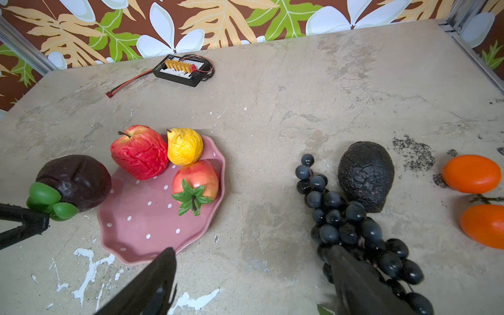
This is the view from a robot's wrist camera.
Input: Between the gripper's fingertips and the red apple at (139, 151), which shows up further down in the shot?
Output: the gripper's fingertips
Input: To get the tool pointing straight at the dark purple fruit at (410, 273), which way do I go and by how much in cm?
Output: right 13.2 cm, down 5.9 cm
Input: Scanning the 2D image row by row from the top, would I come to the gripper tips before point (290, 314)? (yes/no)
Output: yes
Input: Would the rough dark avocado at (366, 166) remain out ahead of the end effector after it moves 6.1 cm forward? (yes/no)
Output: yes
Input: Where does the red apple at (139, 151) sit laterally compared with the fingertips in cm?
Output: left 15.7 cm
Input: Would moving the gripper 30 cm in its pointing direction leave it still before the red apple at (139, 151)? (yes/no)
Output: no
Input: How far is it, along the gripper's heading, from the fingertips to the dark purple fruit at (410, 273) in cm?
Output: approx. 2.9 cm
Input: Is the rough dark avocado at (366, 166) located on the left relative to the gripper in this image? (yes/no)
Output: no
